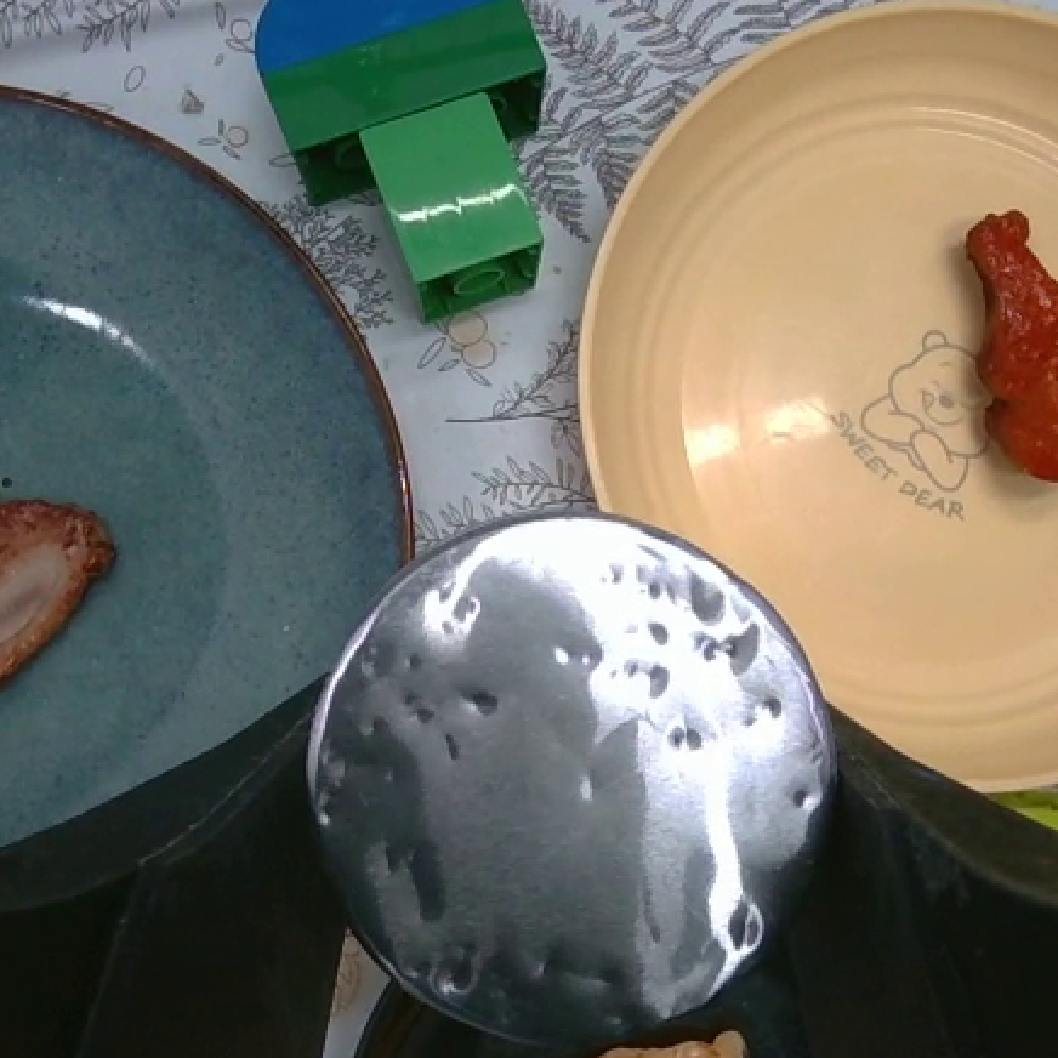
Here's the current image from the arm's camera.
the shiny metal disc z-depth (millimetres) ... 99
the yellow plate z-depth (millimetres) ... 256
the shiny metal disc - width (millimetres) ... 54
